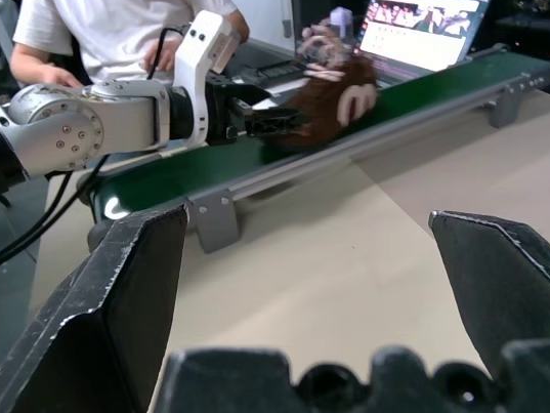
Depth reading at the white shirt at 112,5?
958 millimetres
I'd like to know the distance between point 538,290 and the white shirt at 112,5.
1108 millimetres
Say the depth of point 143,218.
79 millimetres
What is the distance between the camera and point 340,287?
362 millimetres
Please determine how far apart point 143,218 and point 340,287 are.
303 millimetres
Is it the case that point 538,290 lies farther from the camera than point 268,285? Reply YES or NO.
NO
